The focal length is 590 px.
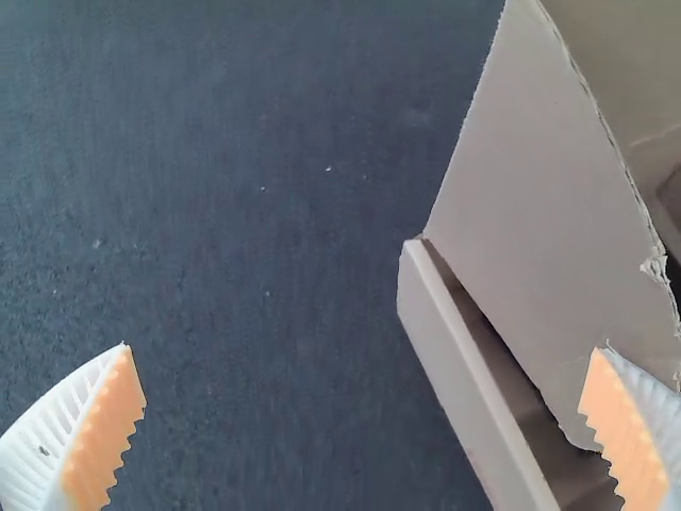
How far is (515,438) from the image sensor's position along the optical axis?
178 millimetres

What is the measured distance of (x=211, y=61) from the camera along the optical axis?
0.315 m

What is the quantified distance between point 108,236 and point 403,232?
0.508 ft

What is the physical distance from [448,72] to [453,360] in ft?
0.608

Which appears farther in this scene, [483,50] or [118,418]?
[483,50]

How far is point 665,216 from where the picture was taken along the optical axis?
295 mm

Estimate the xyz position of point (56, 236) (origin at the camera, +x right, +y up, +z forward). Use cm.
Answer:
(-17.1, 1.6, 28.1)

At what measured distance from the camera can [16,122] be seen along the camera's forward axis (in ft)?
0.985

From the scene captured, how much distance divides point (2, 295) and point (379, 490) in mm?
230

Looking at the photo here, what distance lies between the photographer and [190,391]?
0.264 m

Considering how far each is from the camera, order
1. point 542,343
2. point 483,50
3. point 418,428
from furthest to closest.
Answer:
point 483,50 → point 418,428 → point 542,343

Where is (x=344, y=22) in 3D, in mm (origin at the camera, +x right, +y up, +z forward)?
(-14, 146, 326)

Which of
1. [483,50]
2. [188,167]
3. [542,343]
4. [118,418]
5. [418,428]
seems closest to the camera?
[118,418]

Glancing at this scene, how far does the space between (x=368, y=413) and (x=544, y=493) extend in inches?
4.34

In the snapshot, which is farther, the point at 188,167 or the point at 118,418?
the point at 188,167

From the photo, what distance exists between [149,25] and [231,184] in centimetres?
13.5

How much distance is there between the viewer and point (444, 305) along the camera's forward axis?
0.627 ft

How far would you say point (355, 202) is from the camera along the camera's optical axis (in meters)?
0.294

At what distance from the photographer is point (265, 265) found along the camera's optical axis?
0.927ft

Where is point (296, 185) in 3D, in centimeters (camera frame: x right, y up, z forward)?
(-3.6, 4.1, 29.5)

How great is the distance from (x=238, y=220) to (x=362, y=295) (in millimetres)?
72

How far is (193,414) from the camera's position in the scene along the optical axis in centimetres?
26.1

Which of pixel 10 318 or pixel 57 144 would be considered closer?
pixel 10 318
